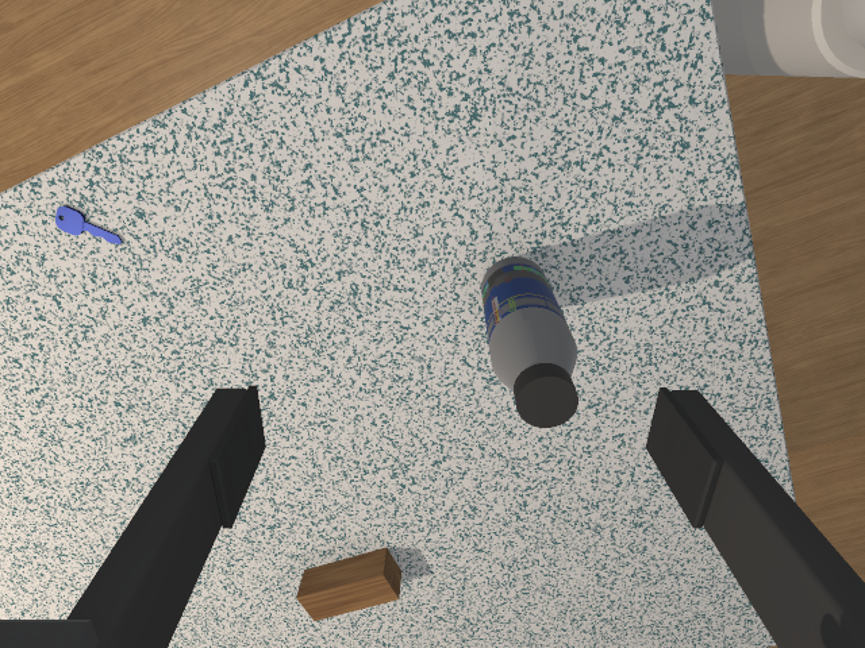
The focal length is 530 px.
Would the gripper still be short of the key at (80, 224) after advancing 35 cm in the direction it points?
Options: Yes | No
No
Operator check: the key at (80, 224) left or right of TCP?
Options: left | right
left
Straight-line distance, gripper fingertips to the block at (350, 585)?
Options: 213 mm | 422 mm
422 mm
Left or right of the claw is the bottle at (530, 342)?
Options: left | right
right
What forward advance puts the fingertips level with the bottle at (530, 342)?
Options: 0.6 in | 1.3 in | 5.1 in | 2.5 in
5.1 in
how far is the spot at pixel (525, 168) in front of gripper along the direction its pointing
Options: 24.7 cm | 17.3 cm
24.7 cm
